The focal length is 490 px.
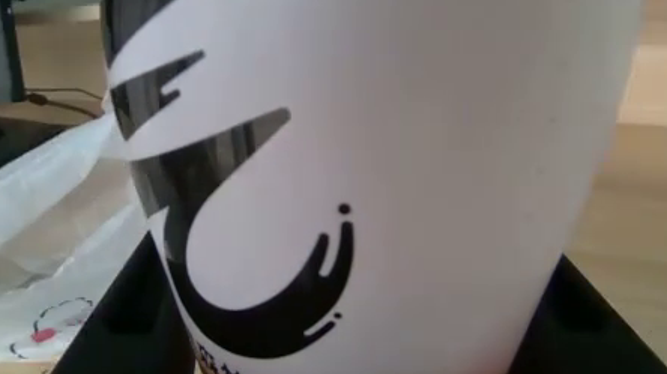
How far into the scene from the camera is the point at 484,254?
0.212 feet

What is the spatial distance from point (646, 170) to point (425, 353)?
42.6cm

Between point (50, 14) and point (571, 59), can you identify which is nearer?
point (571, 59)

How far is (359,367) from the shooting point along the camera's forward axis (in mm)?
69

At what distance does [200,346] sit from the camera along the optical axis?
0.079 meters

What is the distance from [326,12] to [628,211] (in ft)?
1.286

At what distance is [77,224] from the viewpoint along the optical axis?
0.460 meters

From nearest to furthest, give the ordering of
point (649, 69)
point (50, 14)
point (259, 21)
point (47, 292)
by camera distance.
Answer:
point (259, 21) < point (47, 292) < point (649, 69) < point (50, 14)

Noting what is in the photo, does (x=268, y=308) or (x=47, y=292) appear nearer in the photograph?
(x=268, y=308)

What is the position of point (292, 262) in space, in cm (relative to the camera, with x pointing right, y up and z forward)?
(-0.5, -1.0, 6.3)

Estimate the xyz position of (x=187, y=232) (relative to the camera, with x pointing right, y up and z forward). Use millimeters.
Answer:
(-20, -6, 67)

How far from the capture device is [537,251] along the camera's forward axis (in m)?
0.069

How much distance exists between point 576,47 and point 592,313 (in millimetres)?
50

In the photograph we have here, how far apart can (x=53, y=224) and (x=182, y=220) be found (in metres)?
0.464

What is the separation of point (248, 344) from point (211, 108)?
0.116ft

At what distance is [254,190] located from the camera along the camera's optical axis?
60 mm

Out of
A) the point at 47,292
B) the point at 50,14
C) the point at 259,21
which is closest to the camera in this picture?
the point at 259,21

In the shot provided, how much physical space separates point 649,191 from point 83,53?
78.5 cm

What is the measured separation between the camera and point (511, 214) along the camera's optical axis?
63mm

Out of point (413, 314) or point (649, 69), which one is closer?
point (413, 314)

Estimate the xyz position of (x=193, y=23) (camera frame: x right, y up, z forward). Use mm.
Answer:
(-16, 18, 54)

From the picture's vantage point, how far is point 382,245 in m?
0.061

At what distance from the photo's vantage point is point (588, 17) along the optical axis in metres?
0.056
